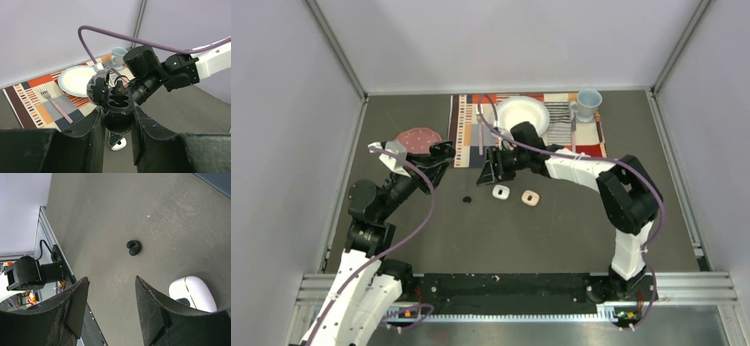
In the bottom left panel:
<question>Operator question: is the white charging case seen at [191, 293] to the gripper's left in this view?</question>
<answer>No</answer>
